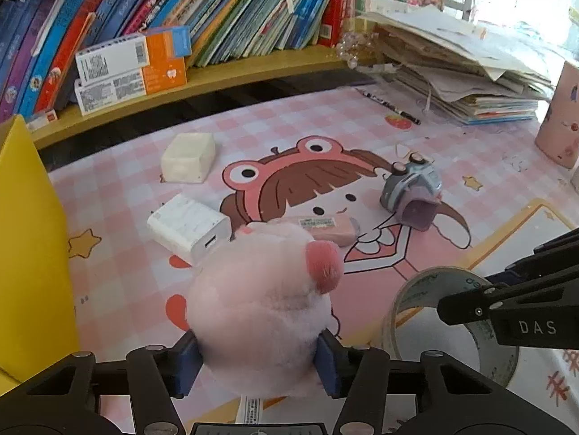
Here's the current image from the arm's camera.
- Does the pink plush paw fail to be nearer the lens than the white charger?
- no
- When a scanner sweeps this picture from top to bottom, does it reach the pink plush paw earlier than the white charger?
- no
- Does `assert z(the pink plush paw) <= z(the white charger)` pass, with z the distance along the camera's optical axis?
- yes
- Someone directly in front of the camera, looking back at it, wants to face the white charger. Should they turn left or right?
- right
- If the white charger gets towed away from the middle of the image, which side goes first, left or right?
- left
